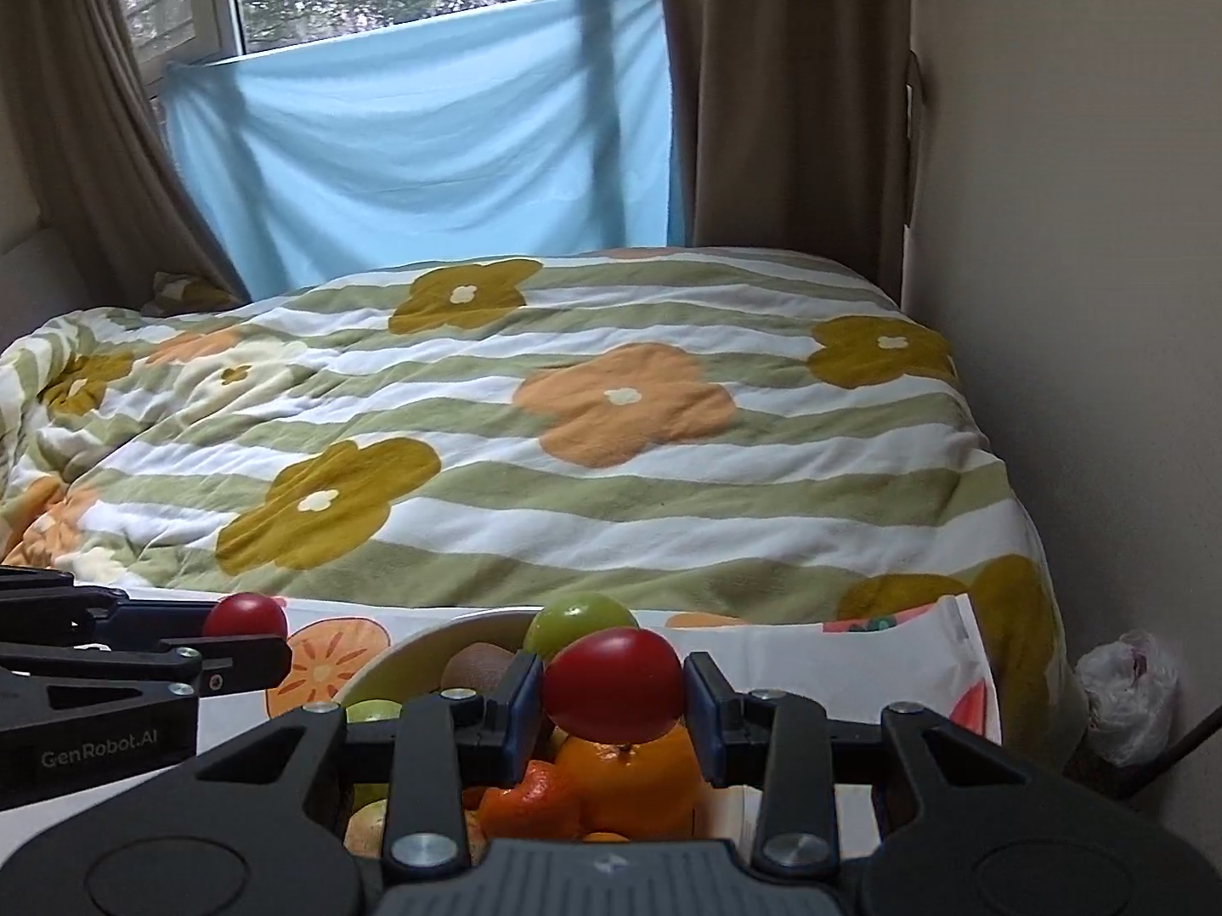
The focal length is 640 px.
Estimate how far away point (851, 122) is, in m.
1.065
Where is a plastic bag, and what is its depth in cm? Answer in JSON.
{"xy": [1130, 678], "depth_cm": 52.4}
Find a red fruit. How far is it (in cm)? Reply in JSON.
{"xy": [615, 686], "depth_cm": 12.7}
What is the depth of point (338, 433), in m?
0.840
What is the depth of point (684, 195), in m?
1.299
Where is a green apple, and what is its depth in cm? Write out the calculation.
Pixel: (573, 617)
Edges: (524, 641), (619, 603)
Apparent size = √((619 − 524)² + (641 − 603)²) = 102 px
Physical size ≈ 4.5 cm
Distance from the camera = focal length × physical size ÷ apparent size = 640 × 4.5 ÷ 102 = 28.2 cm
